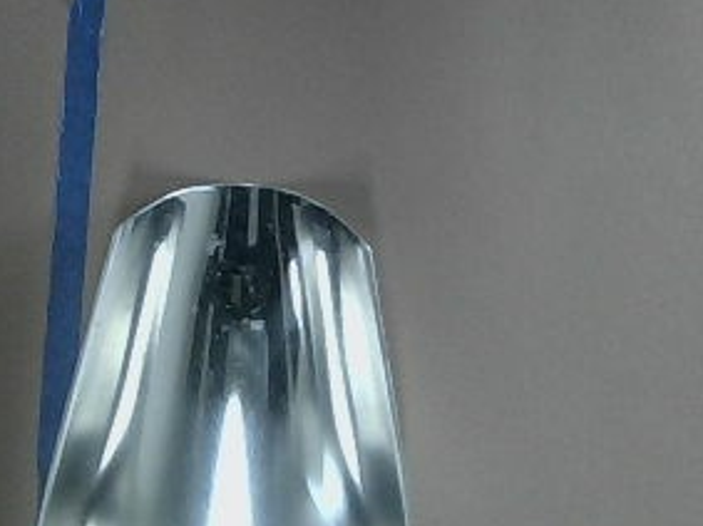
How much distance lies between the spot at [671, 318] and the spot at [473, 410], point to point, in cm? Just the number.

6.4

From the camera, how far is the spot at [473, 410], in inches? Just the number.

13.5

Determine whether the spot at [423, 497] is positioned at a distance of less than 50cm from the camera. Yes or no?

yes

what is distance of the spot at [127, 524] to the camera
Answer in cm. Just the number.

31.3

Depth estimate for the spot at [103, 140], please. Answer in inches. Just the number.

12.8

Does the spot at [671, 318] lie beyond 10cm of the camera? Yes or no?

yes

